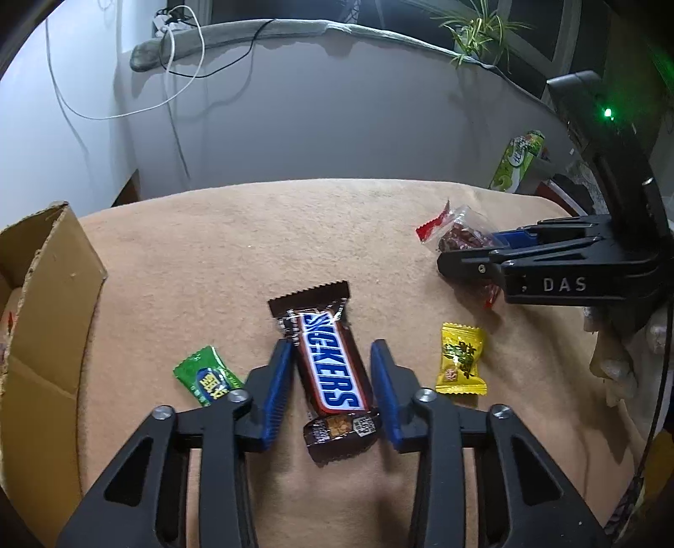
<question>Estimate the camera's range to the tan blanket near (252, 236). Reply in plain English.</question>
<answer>17.2 centimeters or so.</answer>
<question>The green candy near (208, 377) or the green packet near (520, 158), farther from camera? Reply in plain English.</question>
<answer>My answer is the green packet.</answer>
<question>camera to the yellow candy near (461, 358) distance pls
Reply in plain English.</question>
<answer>About 12.5 centimeters.</answer>
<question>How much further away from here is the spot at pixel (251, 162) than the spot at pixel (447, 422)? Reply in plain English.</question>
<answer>It's 50.8 centimeters farther away.</answer>
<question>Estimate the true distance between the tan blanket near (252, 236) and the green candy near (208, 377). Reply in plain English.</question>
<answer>10.1 centimeters</answer>
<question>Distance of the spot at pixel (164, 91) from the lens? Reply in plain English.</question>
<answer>Roughly 36.2 centimeters.</answer>
